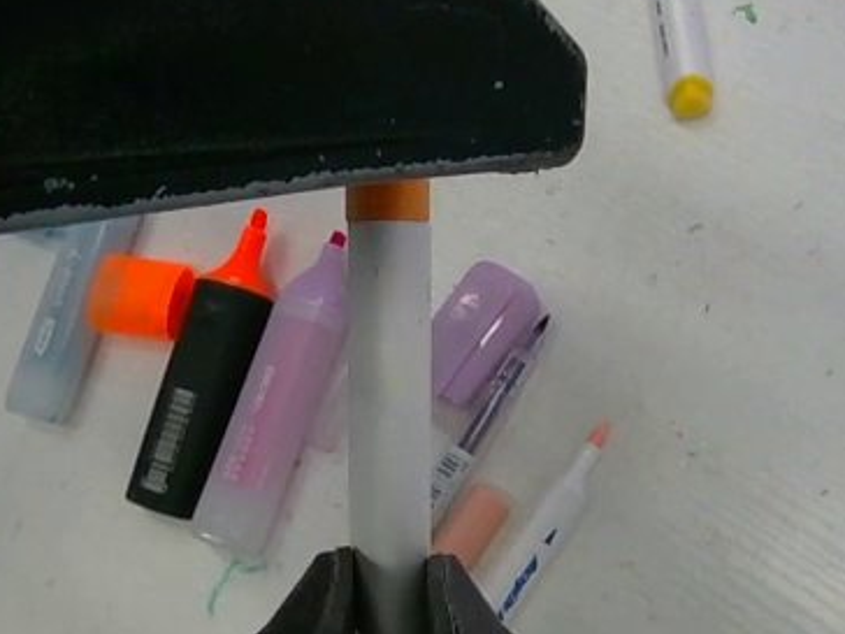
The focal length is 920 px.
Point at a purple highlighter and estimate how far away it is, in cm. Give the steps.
Pixel: (298, 351)
Opposite edges: (246, 379), (317, 406)
Span in pixels = sqrt((317 - 246)^2 + (406 - 379)^2) = 76 px
Physical span: about 2.3 cm
Depth = focal length * physical span / span in pixels = 920 * 2.3 / 76 = 27.8 cm
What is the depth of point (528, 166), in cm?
10.4
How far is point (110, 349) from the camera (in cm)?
30.9
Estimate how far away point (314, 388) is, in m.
0.271
